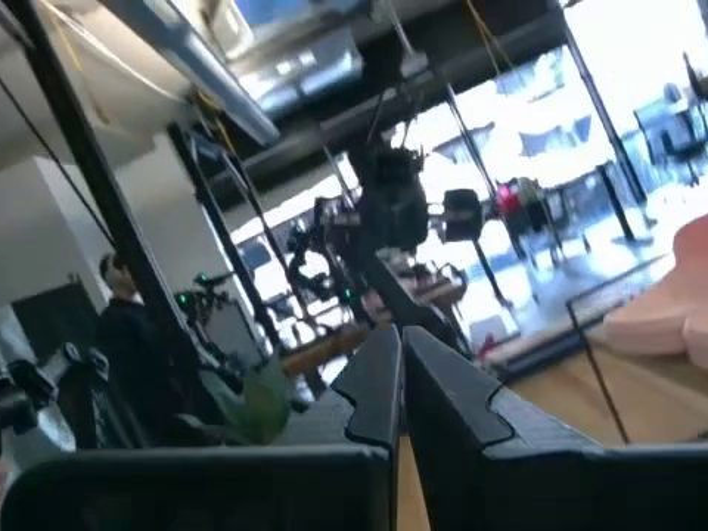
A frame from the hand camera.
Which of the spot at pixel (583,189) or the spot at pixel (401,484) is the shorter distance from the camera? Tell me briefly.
Closer: the spot at pixel (401,484)
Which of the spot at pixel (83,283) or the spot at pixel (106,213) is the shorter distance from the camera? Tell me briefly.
Closer: the spot at pixel (106,213)
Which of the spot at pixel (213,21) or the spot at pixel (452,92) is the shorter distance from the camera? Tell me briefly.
Closer: the spot at pixel (213,21)
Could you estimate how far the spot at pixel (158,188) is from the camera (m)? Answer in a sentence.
I'd estimate 3.37m.
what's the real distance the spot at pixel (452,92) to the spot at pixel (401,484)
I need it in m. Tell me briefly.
About 3.59m apart.
